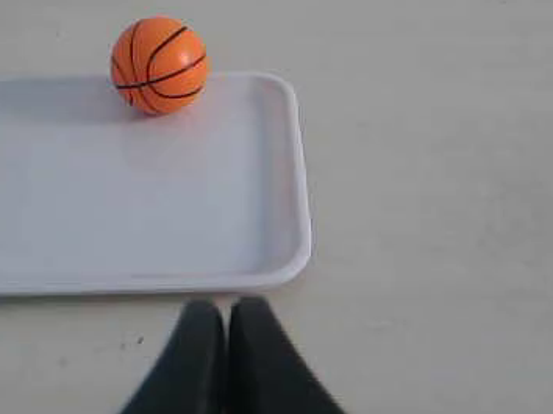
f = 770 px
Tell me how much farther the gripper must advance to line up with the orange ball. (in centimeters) 33.5
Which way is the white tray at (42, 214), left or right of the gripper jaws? left
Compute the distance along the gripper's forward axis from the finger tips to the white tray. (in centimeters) 27.3
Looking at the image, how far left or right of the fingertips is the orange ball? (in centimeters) 3.7 left
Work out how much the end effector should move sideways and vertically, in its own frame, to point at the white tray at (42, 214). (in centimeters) 9.5 left and 10.4 down
